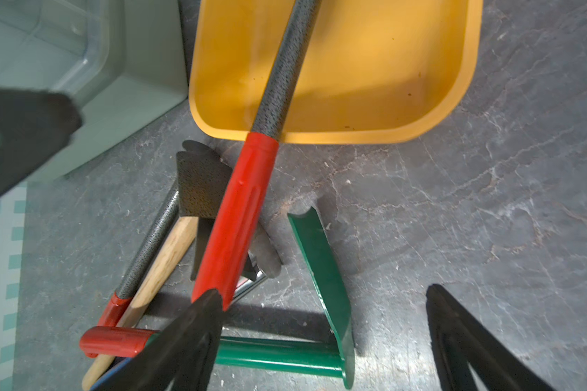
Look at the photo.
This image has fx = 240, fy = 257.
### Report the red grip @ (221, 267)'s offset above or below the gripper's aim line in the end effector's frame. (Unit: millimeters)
28 millimeters down

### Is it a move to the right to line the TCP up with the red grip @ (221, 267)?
no

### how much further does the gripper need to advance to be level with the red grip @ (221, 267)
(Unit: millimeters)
approximately 46 millimeters

